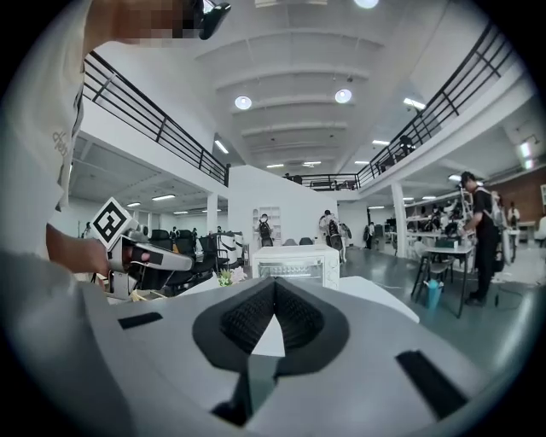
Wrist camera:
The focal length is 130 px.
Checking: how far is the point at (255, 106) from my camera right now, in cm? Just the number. 438.1
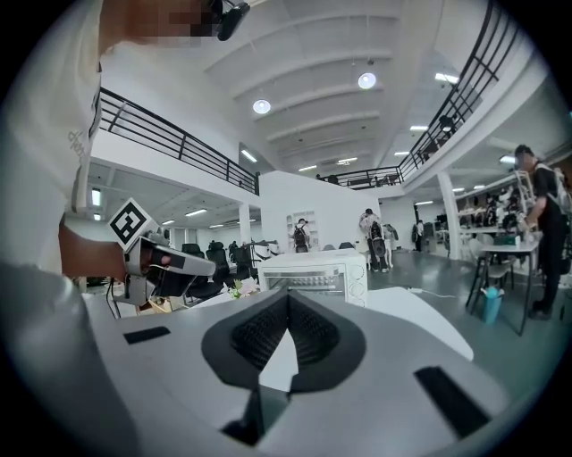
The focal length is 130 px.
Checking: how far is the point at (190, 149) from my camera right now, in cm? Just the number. 255.4
